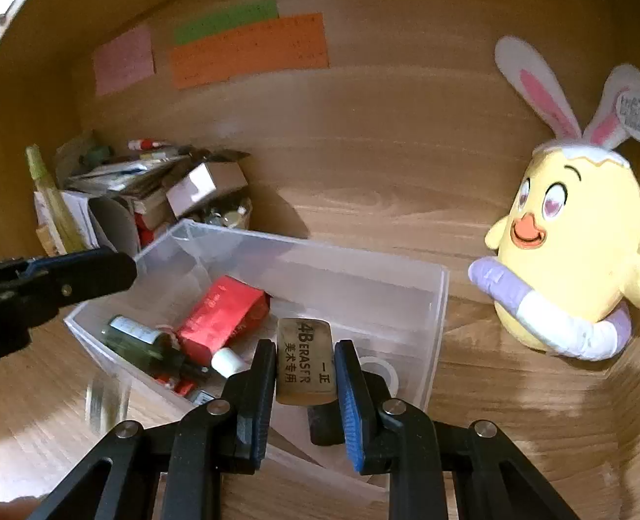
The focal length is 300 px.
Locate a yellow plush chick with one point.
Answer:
(572, 254)

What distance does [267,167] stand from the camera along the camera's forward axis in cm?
35.6

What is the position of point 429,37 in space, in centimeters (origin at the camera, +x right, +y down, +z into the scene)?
(10.7, -21.3, 21.9)

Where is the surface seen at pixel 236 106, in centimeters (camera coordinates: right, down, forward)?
(-9.7, -18.5, 31.9)

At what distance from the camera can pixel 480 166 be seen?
0.275 m

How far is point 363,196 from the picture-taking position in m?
0.340

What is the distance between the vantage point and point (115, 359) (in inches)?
5.91

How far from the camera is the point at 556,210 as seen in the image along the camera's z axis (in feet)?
0.538

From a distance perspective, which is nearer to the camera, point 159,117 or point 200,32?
point 200,32

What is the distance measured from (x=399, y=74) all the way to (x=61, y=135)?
0.544 meters

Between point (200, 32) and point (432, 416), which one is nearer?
point (432, 416)

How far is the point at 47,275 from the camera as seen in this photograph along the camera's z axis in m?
0.079

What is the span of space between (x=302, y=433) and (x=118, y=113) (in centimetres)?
50.0

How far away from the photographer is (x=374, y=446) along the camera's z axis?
0.216 ft

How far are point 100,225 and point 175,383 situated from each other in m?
0.207

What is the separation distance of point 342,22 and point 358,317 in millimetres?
291

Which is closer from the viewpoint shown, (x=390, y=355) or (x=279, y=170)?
(x=390, y=355)

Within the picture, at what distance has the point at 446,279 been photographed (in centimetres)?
19.7
